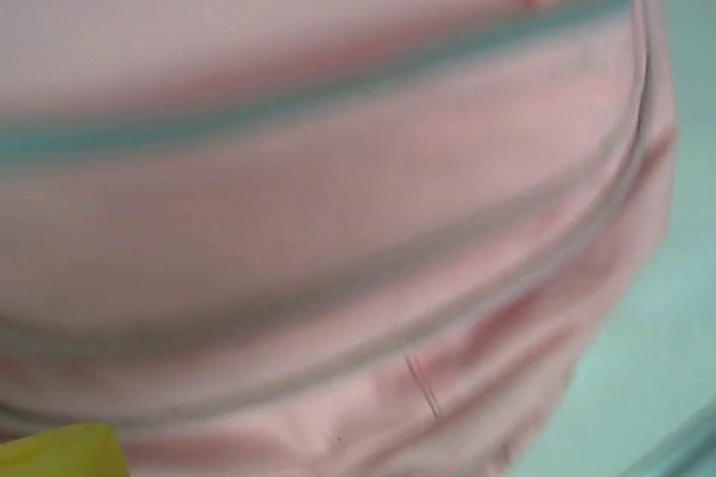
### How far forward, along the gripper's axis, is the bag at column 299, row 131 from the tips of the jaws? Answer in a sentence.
Along where the gripper points, the separation between its tips and the bag at column 299, row 131 is 8.7cm.

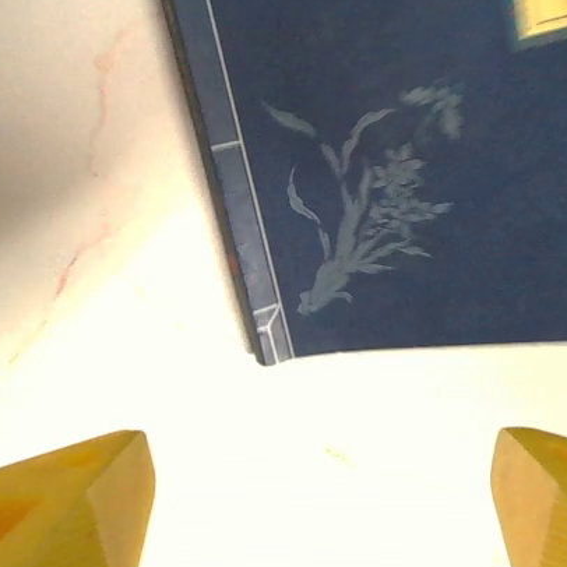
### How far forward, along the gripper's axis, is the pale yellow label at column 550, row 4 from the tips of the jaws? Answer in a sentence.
Along where the gripper points, the separation between its tips and the pale yellow label at column 550, row 4 is 6.7cm.

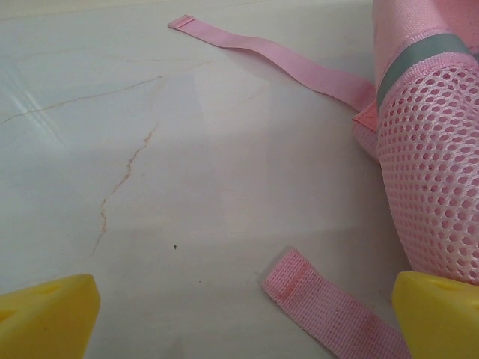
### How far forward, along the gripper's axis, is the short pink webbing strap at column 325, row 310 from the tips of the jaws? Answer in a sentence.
Along where the gripper points, the separation between its tips and the short pink webbing strap at column 325, row 310 is 2.7cm.

